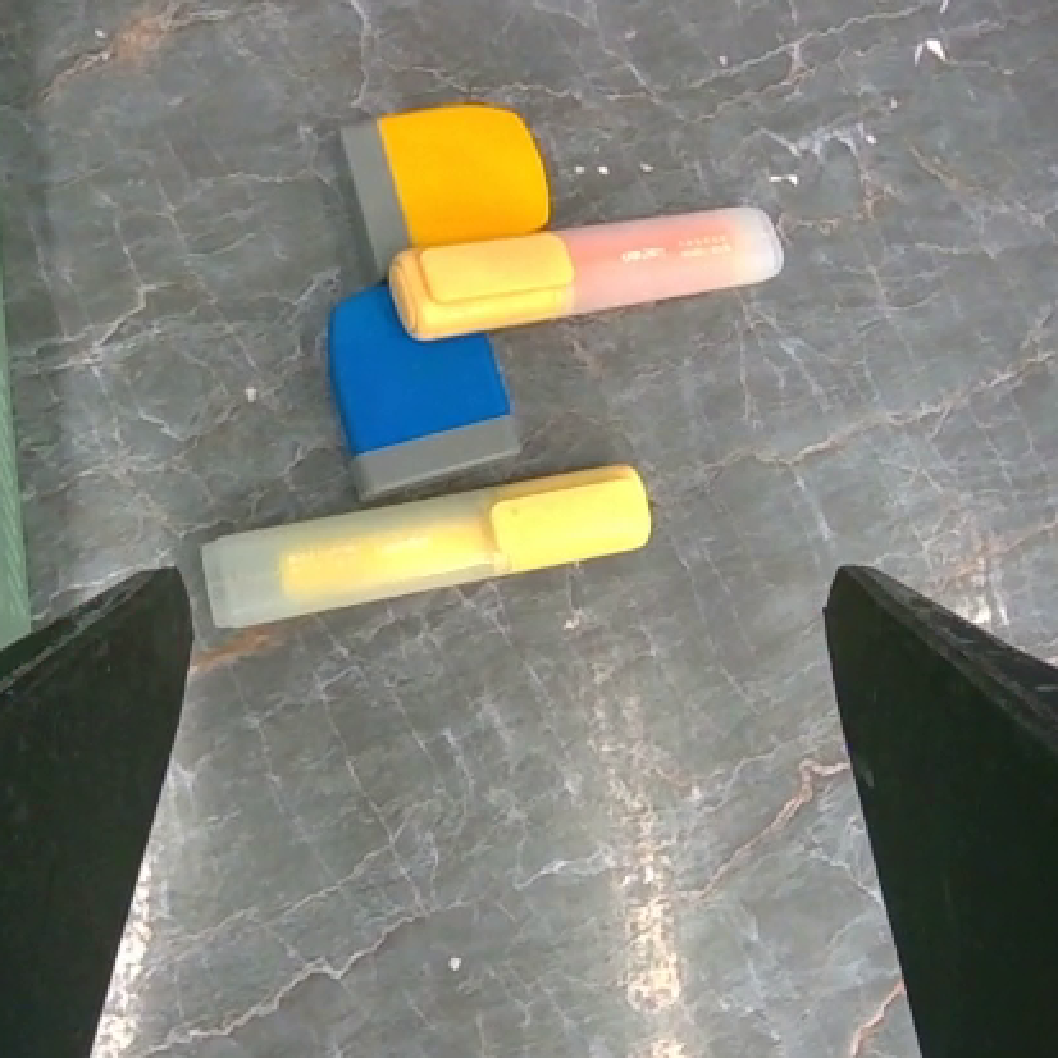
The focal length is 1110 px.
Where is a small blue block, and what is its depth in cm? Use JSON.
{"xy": [413, 367], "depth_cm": 28.4}
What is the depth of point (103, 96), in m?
0.300
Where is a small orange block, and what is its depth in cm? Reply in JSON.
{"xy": [464, 170], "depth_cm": 29.5}
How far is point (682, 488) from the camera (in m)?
0.319
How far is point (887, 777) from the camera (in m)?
0.126
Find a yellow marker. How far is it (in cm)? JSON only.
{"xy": [431, 546], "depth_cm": 28.6}
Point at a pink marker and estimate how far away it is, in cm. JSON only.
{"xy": [623, 265], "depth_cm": 29.7}
